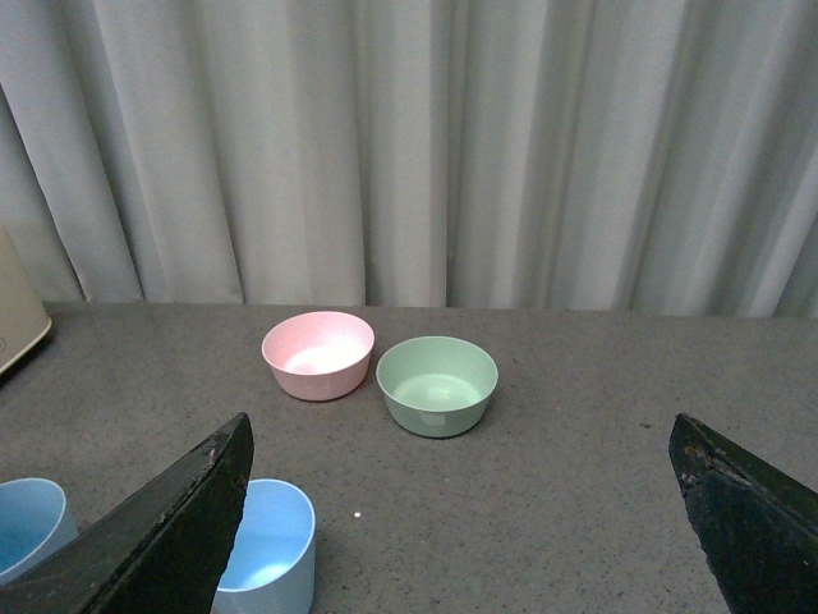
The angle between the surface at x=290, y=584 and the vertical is 5 degrees.
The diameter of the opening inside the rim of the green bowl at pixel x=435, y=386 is 11 centimetres.
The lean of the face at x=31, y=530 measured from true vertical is 19 degrees.
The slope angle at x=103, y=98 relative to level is 88 degrees.
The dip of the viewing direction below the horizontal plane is 29 degrees.
